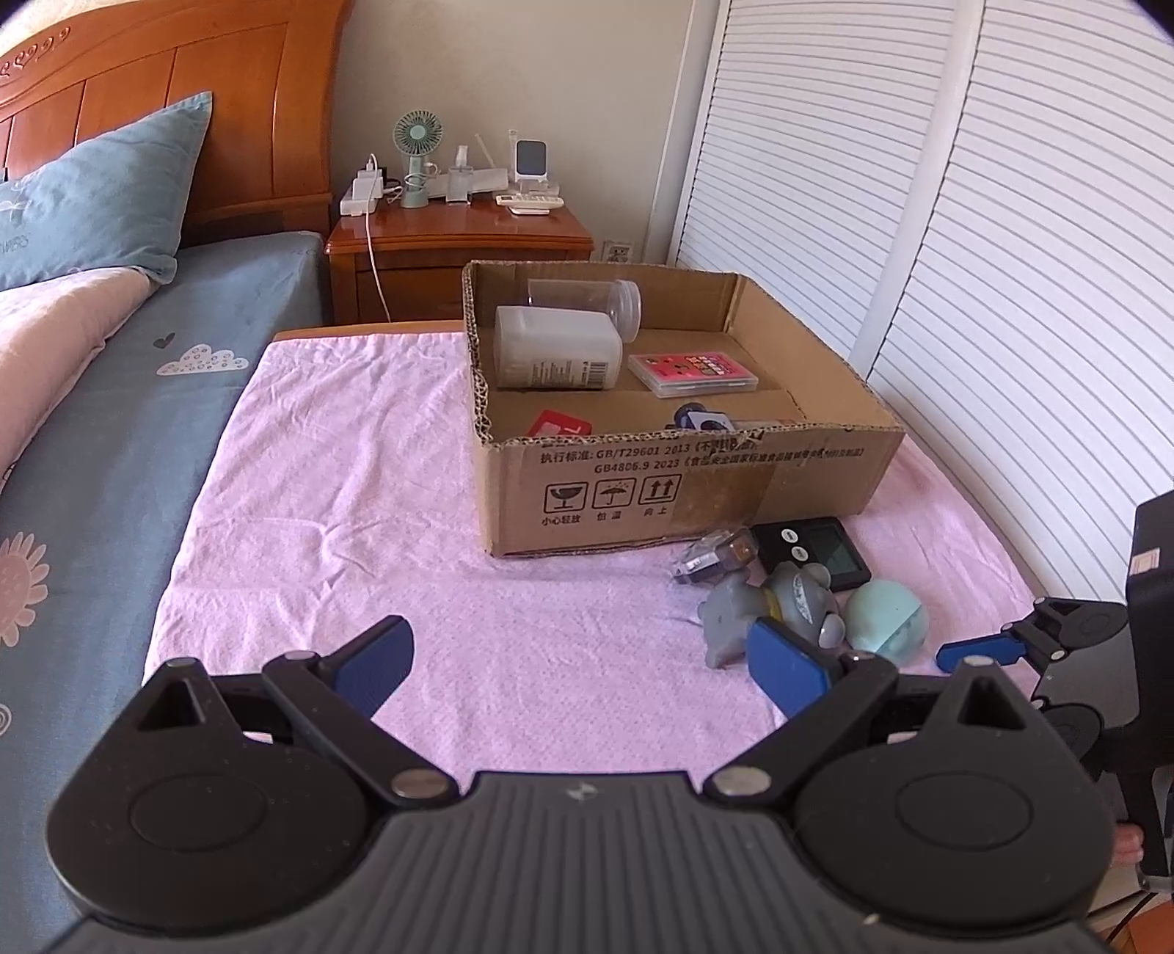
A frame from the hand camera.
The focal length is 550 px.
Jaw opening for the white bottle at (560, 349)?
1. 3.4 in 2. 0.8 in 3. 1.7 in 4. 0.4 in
1
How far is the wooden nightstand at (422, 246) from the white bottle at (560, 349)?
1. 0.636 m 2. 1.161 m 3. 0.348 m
1
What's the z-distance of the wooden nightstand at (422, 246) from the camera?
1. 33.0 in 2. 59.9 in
1
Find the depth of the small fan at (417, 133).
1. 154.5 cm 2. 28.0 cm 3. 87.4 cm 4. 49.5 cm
3
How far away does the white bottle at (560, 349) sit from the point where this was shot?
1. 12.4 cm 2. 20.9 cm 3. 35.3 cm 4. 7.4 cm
3
